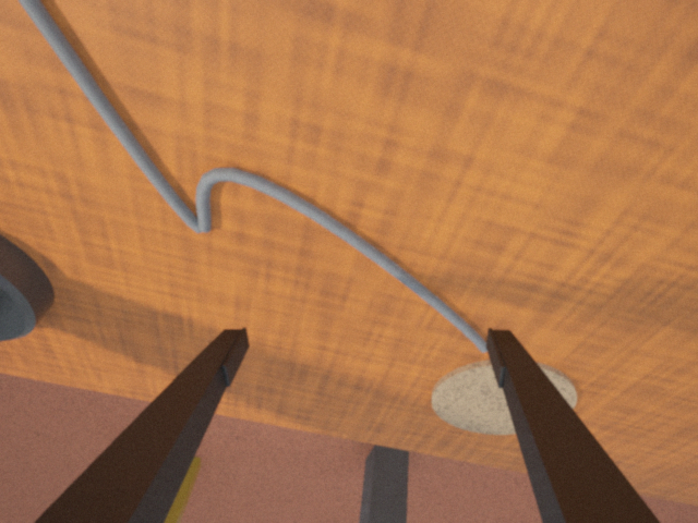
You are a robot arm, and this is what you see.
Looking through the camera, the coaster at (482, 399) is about 28 cm away.
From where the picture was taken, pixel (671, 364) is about 24 cm away.
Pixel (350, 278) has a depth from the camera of 22 cm.
